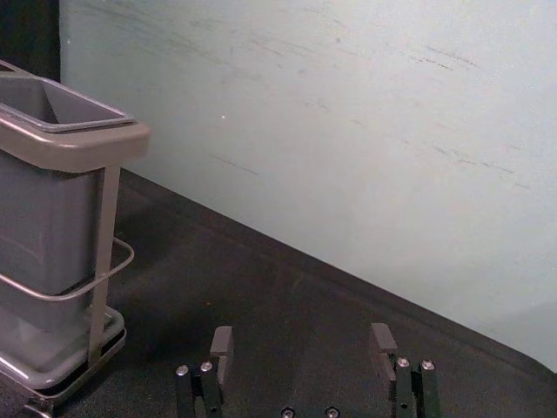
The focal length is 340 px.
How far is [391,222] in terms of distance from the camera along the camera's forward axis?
26.82 inches

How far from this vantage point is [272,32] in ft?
2.056

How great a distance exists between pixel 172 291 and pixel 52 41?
735 millimetres

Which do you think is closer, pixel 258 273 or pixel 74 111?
pixel 74 111

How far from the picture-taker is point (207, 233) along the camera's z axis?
40.2 centimetres

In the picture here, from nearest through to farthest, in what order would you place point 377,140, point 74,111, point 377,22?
point 74,111 < point 377,22 < point 377,140

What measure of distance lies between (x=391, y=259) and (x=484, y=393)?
395 mm

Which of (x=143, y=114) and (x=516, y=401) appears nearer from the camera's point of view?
(x=516, y=401)

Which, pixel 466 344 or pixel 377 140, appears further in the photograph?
pixel 377 140

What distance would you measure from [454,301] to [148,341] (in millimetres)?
645

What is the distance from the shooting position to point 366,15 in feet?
1.875

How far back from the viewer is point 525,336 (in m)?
0.680

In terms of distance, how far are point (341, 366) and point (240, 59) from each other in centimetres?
57.5

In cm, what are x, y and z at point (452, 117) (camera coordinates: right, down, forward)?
(30.1, -15.8, 58.5)

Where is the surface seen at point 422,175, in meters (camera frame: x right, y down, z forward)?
(0.267, -0.064, 0.632)

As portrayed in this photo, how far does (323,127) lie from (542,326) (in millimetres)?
579

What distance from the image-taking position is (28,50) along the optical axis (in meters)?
0.732

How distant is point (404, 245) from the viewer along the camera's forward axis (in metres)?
0.690

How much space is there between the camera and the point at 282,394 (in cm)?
25.8

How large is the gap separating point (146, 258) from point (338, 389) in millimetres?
211

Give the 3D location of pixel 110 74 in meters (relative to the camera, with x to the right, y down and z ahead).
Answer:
(-0.375, -0.303, 0.760)

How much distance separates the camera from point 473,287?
0.677 metres

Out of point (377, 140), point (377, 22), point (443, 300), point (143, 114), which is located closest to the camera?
point (377, 22)
